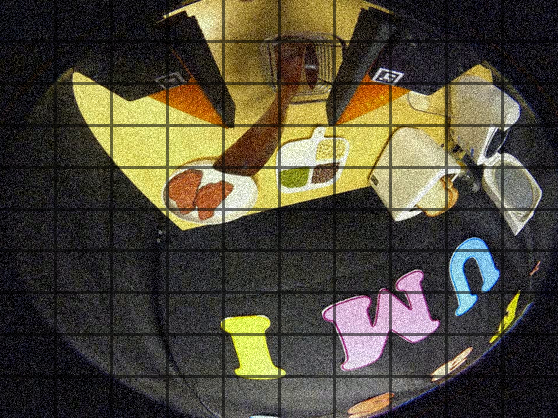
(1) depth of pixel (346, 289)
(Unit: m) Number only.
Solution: 0.474
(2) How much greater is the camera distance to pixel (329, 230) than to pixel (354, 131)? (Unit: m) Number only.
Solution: 0.253
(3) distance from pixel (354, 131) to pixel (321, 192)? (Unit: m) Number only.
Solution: 0.215
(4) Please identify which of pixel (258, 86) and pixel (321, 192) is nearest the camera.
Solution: pixel (258, 86)
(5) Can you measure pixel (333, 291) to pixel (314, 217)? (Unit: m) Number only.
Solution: 0.273
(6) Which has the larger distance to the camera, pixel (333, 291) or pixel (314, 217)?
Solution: pixel (314, 217)
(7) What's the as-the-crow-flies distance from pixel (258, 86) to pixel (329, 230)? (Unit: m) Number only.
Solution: 0.496
